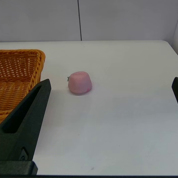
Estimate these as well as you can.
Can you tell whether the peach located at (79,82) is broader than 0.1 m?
nope
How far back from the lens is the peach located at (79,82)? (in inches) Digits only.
16.8
